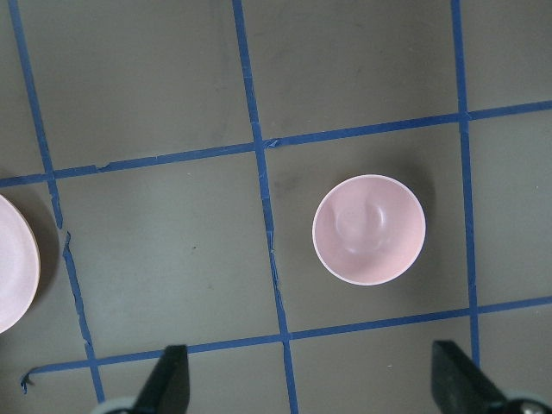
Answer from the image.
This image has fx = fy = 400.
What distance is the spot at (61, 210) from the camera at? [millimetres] Around 465 millimetres.
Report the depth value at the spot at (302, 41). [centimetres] Around 43.7 centimetres.
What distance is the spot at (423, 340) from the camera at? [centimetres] Around 50.0 centimetres.
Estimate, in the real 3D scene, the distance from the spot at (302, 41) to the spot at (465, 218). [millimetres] Around 278 millimetres.
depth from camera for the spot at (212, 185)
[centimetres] Around 46.3 centimetres.
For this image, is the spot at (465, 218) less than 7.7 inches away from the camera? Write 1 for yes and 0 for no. 0
